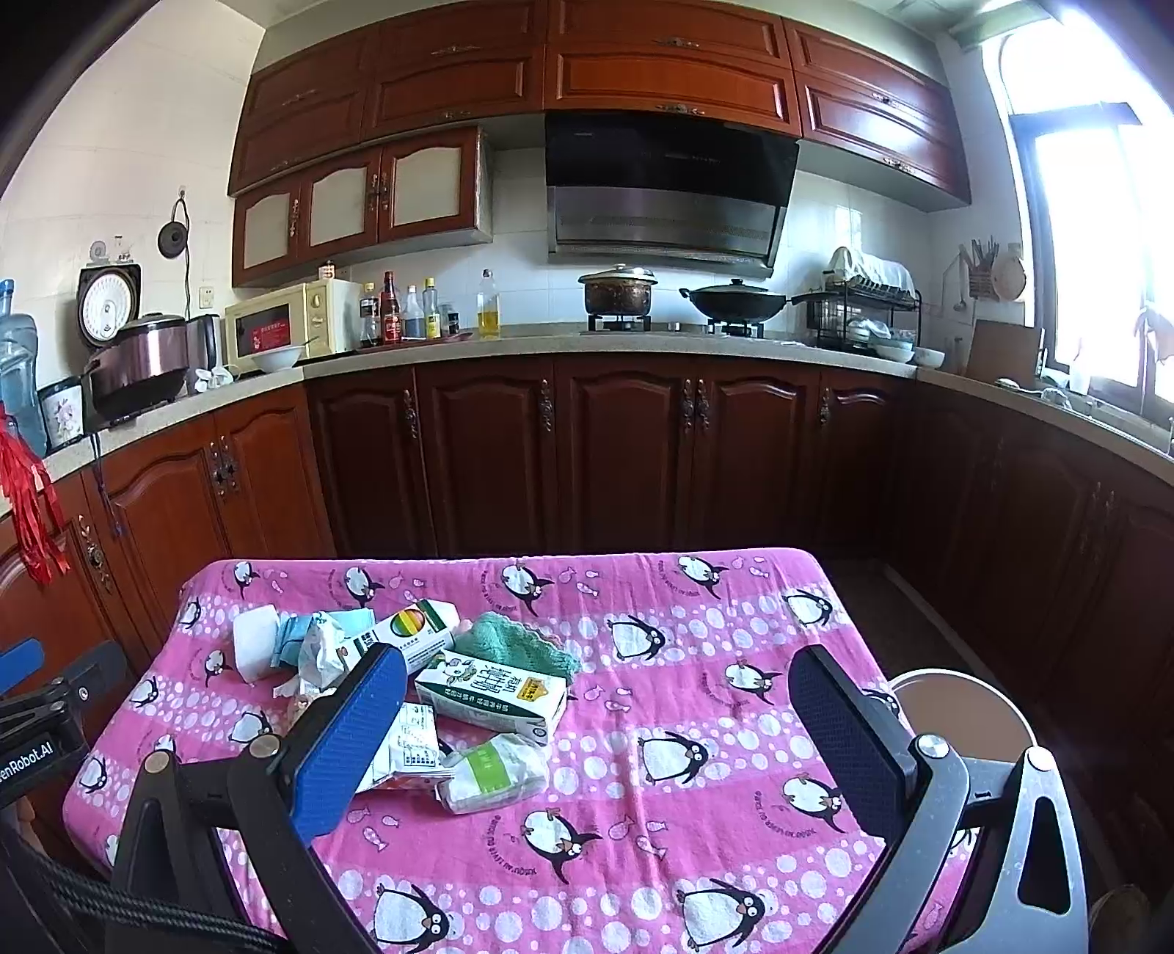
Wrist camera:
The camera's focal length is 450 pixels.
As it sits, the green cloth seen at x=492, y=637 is 0.052 m tall.
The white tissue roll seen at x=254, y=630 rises 0.038 m from the tabletop.
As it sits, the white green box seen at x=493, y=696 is 0.038 m tall.
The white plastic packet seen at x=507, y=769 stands 0.027 m high.
